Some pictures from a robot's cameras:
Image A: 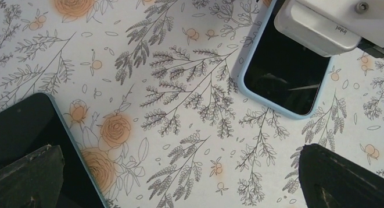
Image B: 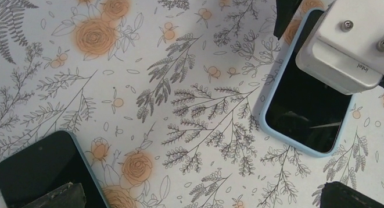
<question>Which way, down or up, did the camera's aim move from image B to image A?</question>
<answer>Down.</answer>
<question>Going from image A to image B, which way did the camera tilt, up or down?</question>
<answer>Up.</answer>
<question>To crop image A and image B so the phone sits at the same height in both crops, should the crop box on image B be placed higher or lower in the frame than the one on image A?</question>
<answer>Lower.</answer>
